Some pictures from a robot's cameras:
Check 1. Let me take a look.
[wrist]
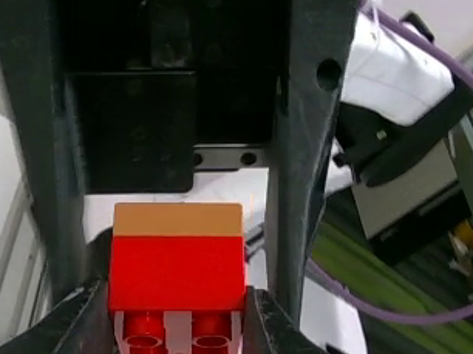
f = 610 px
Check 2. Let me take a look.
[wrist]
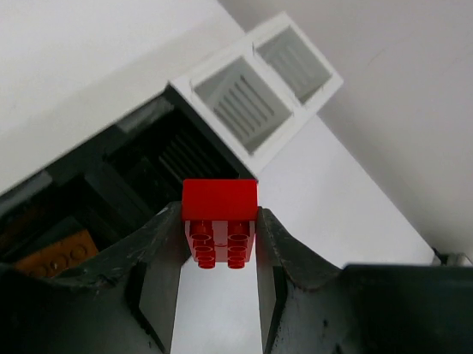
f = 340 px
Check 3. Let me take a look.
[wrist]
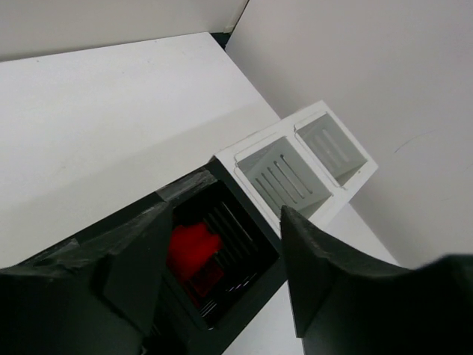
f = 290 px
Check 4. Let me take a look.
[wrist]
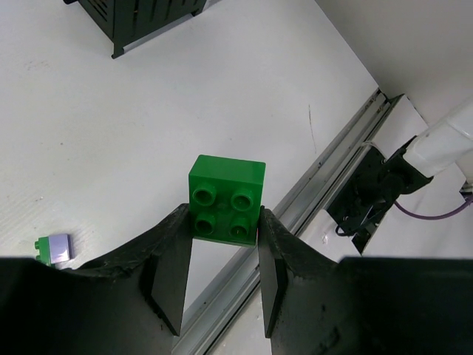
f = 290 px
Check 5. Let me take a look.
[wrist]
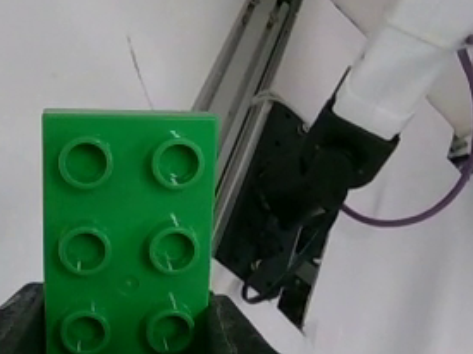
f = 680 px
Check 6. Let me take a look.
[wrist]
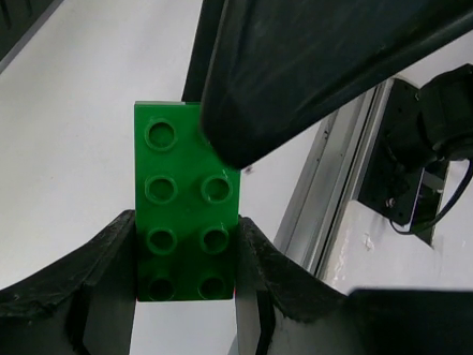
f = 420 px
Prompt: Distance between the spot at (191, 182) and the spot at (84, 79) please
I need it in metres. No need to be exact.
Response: 0.37

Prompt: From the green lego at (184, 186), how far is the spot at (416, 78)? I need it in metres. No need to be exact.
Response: 0.58

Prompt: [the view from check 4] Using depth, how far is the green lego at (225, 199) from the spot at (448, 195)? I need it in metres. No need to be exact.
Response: 0.77

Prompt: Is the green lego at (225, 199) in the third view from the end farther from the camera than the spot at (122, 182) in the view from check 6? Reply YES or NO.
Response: NO

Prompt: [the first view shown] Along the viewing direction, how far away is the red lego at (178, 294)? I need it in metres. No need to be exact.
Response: 0.14

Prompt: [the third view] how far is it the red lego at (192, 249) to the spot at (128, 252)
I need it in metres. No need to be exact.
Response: 0.16

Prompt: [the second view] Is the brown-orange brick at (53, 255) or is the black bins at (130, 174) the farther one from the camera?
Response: black bins

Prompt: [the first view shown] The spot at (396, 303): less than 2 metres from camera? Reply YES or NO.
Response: NO

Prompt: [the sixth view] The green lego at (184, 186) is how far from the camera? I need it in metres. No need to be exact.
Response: 0.13

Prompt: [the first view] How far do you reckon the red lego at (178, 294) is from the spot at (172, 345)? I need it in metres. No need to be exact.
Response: 0.02

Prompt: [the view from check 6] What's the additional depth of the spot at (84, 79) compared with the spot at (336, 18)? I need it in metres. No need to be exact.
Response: 0.37

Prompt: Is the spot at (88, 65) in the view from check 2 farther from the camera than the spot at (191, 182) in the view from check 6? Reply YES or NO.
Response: YES

